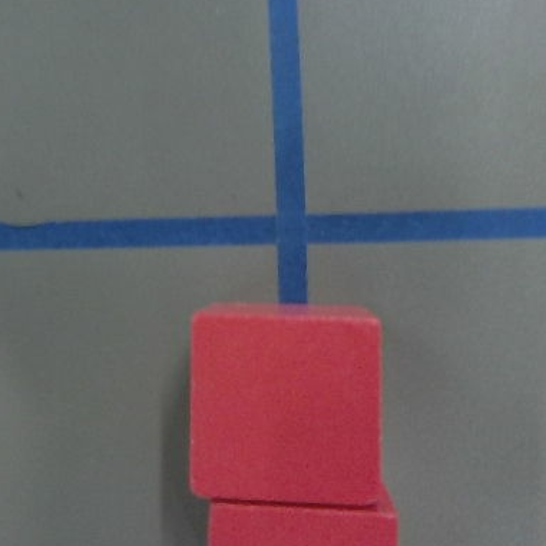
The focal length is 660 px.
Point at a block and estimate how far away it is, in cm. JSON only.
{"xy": [284, 374], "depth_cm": 17.8}
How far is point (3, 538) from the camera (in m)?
0.237
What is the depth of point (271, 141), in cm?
23.0
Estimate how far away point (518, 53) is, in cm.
22.1
